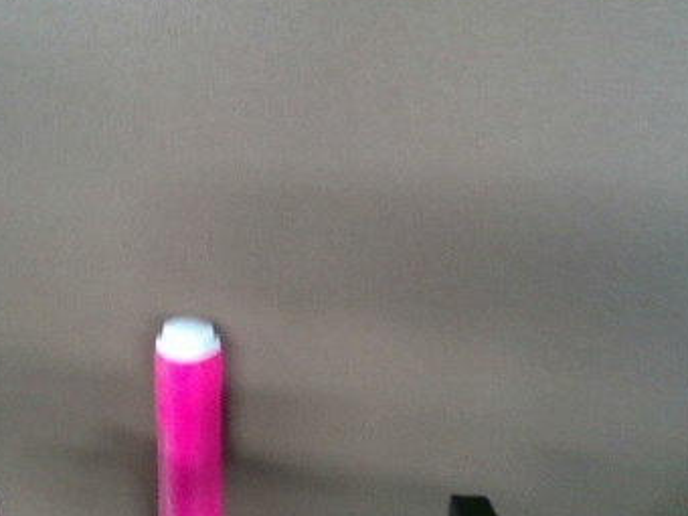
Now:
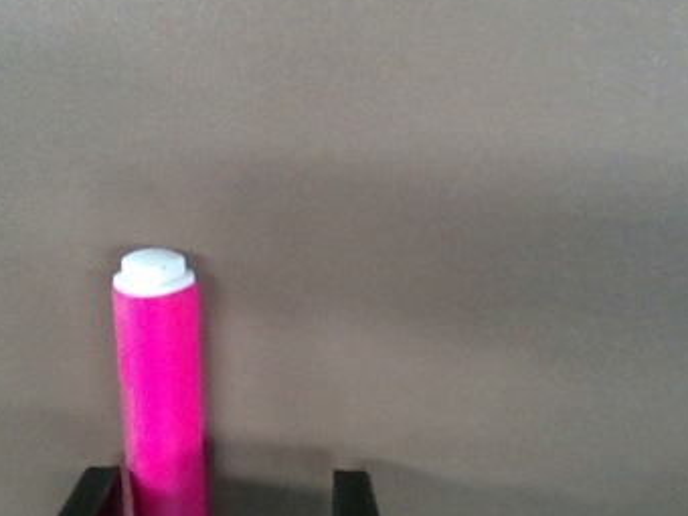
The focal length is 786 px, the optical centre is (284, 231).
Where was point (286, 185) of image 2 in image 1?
[295, 269]
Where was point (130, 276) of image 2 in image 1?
[169, 340]
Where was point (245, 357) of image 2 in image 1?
[258, 402]
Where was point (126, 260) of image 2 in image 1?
[165, 326]
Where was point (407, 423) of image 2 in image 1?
[385, 459]
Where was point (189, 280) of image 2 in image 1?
[216, 344]
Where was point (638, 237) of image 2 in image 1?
[570, 319]
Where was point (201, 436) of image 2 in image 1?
[220, 465]
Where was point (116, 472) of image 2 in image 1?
on the gripper
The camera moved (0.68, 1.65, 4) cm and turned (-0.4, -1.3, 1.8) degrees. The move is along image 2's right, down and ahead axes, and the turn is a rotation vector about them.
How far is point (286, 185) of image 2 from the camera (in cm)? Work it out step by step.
In image 1: (295, 269)
Lens distortion: small
Corrected for the turn = (295, 269) rotated by (0.4, 1.3, -1.8) degrees = (314, 263)
Shift in y = 263 - 185 = 78 px
Pixels from centre = 263 - 231 = 32 px
Depth = (focal length * move down - pixels from centre * move ahead) / shift = (786 * 1.65 - 32 * 4) / 78 = (1296.9 - 128) / 78 = 1168.9 / 78 = 15.0 cm
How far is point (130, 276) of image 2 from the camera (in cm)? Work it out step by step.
In image 1: (169, 340)
Lens distortion: small
Corrected for the turn = (169, 340) rotated by (0.4, 1.3, -1.8) degrees = (191, 337)
Shift in x = 191 - 130 = 61 px
Pixels from centre = 191 - 284 = -93 px
Depth = (focal length * move right - pixels from centre * move ahead) / shift = (786 * 0.68 - (-93) * 4) / 61 = (534.48 - (-372)) / 61 = 906.48 / 61 = 14.9 cm
